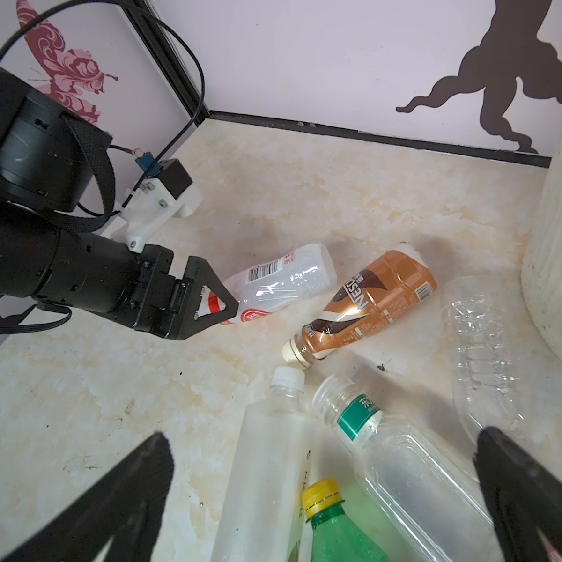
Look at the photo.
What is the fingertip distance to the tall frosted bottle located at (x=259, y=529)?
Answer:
Around 7.3 inches.
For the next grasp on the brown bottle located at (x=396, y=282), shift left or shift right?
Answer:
Right.
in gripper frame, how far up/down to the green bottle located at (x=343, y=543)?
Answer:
Down by 6.7 inches.
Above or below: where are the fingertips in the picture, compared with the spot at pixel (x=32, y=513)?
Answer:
Above.
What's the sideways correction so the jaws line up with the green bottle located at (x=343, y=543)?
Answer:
Right by 0.6 inches.
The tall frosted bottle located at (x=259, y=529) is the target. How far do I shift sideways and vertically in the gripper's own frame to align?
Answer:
Left by 1.7 inches and down by 6.7 inches.
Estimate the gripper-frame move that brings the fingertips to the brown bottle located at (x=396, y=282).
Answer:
Right by 2.8 inches, down by 2.2 inches and forward by 7.6 inches.
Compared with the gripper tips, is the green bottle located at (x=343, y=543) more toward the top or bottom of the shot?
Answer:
Bottom.
